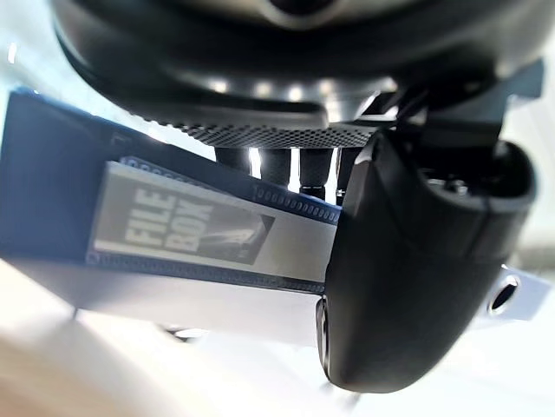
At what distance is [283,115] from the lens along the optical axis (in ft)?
0.19

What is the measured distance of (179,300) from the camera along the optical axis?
0.10 meters

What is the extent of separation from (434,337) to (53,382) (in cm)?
19.0

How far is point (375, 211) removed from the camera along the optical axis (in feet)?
0.18

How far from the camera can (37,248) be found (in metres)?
0.07

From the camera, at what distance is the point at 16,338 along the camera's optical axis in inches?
5.60

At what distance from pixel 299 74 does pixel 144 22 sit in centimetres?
2.6

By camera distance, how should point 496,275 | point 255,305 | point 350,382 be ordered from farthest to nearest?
point 255,305
point 350,382
point 496,275

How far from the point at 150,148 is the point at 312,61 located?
4.6cm

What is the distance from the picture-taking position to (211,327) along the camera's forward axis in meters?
0.14

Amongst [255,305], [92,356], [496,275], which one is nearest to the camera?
[496,275]

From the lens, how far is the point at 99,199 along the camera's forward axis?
70mm

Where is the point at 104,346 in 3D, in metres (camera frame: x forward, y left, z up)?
(0.186, 0.132, -0.090)

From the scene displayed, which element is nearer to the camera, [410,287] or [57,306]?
[410,287]

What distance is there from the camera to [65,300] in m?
0.10

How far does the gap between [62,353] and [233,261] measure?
15.4 centimetres

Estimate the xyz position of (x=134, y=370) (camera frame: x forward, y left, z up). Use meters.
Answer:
(0.190, 0.112, -0.109)

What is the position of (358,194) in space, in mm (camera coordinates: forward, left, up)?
(63, -17, 6)

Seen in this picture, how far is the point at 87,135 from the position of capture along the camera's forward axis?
0.210ft

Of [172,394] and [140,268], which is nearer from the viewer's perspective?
[140,268]

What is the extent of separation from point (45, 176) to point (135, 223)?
2.2 cm

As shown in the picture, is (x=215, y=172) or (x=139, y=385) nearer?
(x=215, y=172)
